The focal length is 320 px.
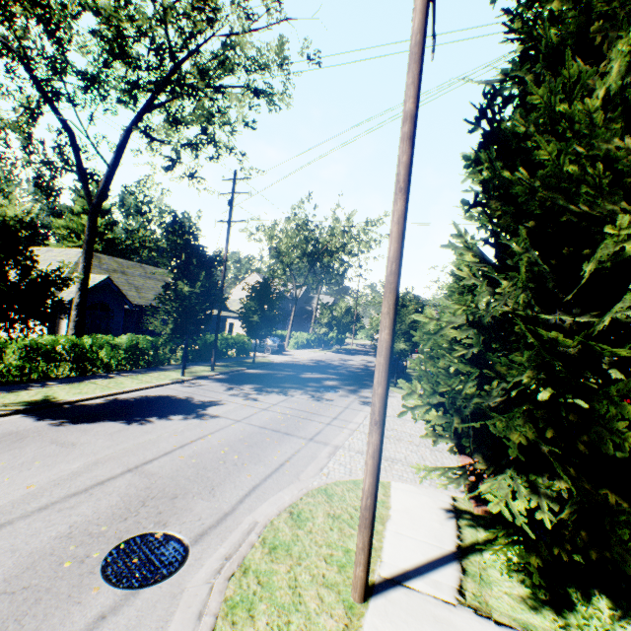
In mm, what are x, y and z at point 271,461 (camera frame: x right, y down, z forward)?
(-1122, 3745, 8070)

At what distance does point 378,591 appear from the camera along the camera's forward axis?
4.38m

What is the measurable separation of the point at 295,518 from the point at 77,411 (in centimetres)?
852

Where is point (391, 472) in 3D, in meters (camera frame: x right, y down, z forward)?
(1.97, 4.05, 8.12)

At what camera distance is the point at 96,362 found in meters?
14.7

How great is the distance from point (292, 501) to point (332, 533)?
1132 millimetres

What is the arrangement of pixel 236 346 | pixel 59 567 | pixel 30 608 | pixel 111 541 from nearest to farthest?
pixel 30 608 < pixel 59 567 < pixel 111 541 < pixel 236 346

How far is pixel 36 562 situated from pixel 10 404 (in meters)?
7.88

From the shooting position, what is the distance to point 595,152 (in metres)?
4.37

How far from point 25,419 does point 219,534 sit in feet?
25.6

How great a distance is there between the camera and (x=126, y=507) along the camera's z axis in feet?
18.7

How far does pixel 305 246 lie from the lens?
36375 mm

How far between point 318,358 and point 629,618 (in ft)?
91.0

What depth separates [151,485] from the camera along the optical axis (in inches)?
255

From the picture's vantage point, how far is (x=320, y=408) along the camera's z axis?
13.5 m

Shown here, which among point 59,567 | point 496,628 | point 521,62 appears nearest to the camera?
point 496,628

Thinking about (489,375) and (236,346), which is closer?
(489,375)

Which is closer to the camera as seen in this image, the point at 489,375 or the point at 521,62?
the point at 489,375

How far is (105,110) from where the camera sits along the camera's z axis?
1839cm

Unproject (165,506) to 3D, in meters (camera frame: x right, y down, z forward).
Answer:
(-2.79, 3.54, 5.86)

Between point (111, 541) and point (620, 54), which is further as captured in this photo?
point (111, 541)

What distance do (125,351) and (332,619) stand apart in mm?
15996

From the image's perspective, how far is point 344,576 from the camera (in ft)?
15.0
